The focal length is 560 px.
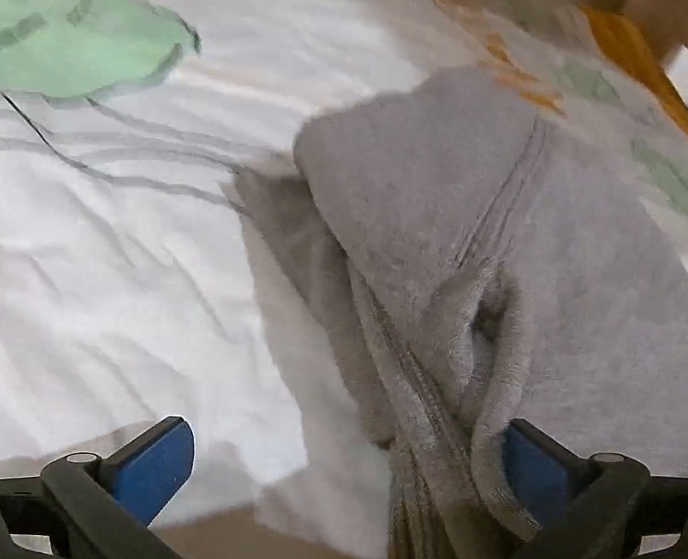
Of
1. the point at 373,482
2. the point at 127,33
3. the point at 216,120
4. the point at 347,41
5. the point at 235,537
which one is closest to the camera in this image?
the point at 235,537

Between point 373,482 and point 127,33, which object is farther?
point 127,33

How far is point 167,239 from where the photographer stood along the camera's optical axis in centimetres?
20.8

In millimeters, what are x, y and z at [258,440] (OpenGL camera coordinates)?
(-26, -48, -159)

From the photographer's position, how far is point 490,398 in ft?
0.46

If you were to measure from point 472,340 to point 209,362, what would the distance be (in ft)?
0.27

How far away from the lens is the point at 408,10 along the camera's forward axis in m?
0.58

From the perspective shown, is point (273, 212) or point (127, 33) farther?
point (127, 33)

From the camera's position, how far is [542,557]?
65 mm

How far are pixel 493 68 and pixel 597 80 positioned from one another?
31.1cm

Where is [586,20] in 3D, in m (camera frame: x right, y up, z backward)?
(0.492, 0.533, -0.967)

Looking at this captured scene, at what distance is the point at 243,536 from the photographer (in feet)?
0.44

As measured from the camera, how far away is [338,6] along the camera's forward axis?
0.53m

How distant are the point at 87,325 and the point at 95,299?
12 mm

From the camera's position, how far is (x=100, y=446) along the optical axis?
14.1cm

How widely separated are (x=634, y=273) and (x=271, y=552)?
182 mm

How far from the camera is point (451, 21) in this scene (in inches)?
24.46

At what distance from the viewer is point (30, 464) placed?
129 mm

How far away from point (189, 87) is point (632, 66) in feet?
3.04

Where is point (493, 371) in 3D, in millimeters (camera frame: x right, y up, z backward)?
(41, -25, -147)

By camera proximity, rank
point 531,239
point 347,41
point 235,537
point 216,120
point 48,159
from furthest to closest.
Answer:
1. point 347,41
2. point 216,120
3. point 48,159
4. point 531,239
5. point 235,537

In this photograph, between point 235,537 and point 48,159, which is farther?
point 48,159

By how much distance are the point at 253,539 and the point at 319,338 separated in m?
0.08
